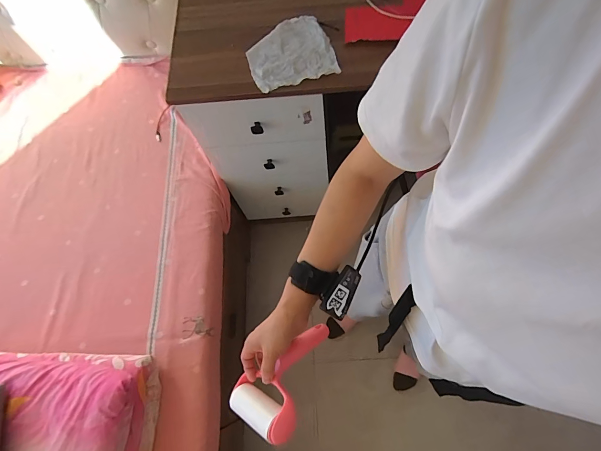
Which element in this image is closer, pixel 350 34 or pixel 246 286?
pixel 350 34

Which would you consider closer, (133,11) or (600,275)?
(600,275)

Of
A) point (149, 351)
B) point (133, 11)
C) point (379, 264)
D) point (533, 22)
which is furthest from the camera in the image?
point (133, 11)

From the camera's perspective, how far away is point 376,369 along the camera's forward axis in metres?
1.206

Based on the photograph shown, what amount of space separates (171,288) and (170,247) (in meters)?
0.124

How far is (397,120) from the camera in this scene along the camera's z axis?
26.4 cm

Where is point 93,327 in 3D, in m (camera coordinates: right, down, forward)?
(-0.560, 0.279, 0.956)

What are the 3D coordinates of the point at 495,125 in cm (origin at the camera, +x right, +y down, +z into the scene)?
(12.2, -6.2, 20.1)

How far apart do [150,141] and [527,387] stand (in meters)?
1.240

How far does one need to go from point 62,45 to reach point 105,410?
1269mm

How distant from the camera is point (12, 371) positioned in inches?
30.88

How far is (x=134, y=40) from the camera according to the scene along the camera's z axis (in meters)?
1.266

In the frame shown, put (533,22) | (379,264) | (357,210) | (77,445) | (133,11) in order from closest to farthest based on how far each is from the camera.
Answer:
1. (533,22)
2. (357,210)
3. (379,264)
4. (77,445)
5. (133,11)

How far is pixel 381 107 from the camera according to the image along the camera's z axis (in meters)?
0.289

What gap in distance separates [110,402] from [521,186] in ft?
2.727

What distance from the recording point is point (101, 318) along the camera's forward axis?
969 mm

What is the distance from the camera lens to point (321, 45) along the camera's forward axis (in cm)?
79.9

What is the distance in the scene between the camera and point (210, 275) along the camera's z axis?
3.287 feet

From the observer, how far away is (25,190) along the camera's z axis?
3.808ft

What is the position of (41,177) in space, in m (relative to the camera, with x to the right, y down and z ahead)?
(-0.845, -0.156, 1.183)

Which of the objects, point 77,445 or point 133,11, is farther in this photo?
point 133,11

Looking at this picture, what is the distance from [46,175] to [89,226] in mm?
256

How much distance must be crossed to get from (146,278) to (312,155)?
0.612m
